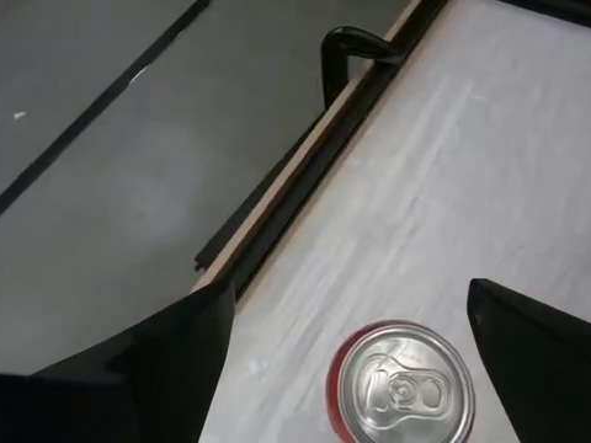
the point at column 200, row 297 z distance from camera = 9.3 centimetres.
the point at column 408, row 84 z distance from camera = 38.9 centimetres.
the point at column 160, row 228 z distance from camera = 138.8 centimetres.
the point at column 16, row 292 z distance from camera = 134.5 centimetres.
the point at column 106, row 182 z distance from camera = 150.9 centimetres.
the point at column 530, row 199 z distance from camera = 31.9 centimetres.
